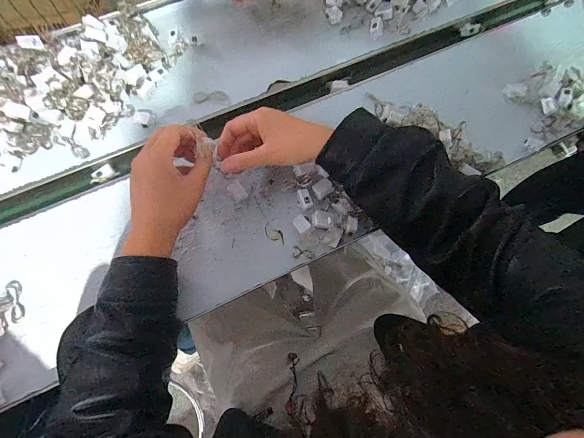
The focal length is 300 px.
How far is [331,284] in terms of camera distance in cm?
58.7

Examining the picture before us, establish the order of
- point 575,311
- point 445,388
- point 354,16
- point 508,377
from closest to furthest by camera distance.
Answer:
1. point 575,311
2. point 508,377
3. point 445,388
4. point 354,16

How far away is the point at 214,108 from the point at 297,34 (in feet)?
0.610

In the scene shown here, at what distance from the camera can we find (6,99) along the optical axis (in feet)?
1.322

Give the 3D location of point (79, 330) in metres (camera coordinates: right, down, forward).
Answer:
(-0.203, 0.107, 0.287)

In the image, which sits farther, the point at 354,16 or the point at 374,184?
the point at 354,16

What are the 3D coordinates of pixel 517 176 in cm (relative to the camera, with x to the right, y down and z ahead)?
(107.8, -20.3, 144.2)

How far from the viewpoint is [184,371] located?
959 mm

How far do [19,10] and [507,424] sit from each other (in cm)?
163.3

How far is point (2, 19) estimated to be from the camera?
1.028m

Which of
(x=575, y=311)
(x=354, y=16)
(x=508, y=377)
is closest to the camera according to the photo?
(x=575, y=311)

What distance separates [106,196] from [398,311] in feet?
1.682

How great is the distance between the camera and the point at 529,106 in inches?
17.93

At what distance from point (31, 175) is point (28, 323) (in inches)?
7.74

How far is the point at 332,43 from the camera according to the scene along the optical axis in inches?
18.89

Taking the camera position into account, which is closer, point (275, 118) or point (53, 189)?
point (275, 118)

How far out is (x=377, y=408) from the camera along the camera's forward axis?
1.427 ft

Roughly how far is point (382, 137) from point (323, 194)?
0.335 ft

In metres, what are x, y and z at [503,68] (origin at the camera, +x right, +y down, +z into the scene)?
(0.334, -0.237, 0.474)

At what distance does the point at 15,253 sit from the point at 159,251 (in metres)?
0.227

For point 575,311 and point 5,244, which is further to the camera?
point 5,244

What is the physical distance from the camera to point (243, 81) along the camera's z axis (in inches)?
18.22

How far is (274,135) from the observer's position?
0.350m
